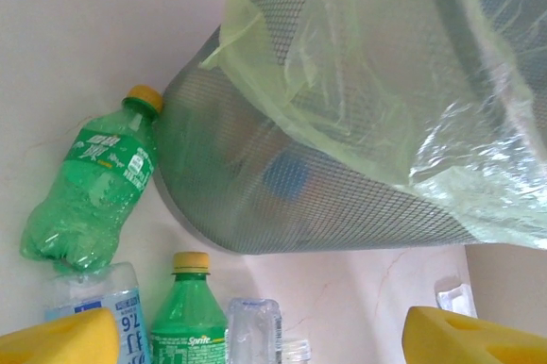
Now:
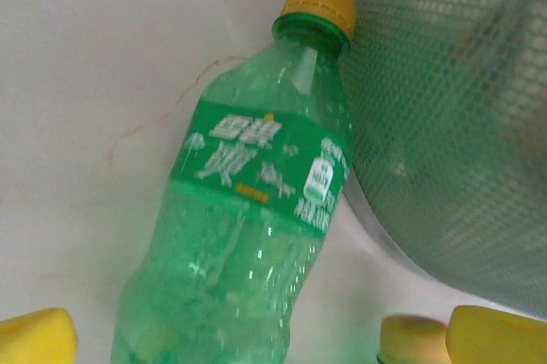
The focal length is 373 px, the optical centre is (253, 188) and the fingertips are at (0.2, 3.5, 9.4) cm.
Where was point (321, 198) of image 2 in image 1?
[136, 172]
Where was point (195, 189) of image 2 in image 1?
[78, 162]
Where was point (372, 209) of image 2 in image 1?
[175, 203]
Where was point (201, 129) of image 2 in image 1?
[82, 140]
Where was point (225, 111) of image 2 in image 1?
[94, 133]
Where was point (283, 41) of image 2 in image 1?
[125, 108]
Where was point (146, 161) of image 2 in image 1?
[47, 160]
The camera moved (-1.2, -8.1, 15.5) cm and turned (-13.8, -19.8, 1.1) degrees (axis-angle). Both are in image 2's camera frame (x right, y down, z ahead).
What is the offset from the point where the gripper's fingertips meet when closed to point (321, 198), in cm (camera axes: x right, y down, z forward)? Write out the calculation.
Same point in image 1: (136, 172)
Lens distortion: small
With the camera's turn undone = (136, 172) rotated by (13.8, 19.8, -1.1) degrees = (266, 82)
Shift in y = 82 - 198 = -116 px
Pixels from centre = 82 - 188 = -106 px
Depth = (focal length · move down - pixels from centre · move ahead) / shift = (373 · (-8.1) - (-106) · 15.5) / (-116) = (-3021.3 - (-1643)) / (-116) = -1378.3 / (-116) = 11.9 cm
Right of the camera = (x - centre x) · depth / focal length = (321 - 253) · 11.9 / 373 = 2.2 cm
Down from the camera = (y - centre y) · depth / focal length = (198 - 188) · 11.9 / 373 = 0.3 cm
Offset = (right, down, depth) - fingertips = (2.2, 0.3, 11.9) - (0.2, 3.5, 9.4) = (2.0, -3.2, 2.5) cm
Between the fingers? no
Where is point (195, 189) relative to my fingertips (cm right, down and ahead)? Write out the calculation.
Same point in image 1: (78, 162)
Lens distortion: small
With the camera's turn undone = (78, 162) rotated by (13.8, 19.8, -1.1) degrees = (213, 77)
Shift in y = 77 - 189 = -112 px
Pixels from centre = 77 - 188 = -111 px
Depth = (focal length · move down - pixels from centre · move ahead) / shift = (373 · (-8.1) - (-111) · 15.5) / (-112) = (-3021.3 - (-1720.5)) / (-112) = -1300.8 / (-112) = 11.6 cm
Right of the camera = (x - centre x) · depth / focal length = (195 - 253) · 11.6 / 373 = -1.8 cm
Down from the camera = (y - centre y) · depth / focal length = (189 - 188) · 11.6 / 373 = 0.0 cm
Offset = (right, down, depth) - fingertips = (-1.8, 0.0, 11.6) - (0.2, 3.5, 9.4) = (-2.0, -3.5, 2.2) cm
Between the fingers? no
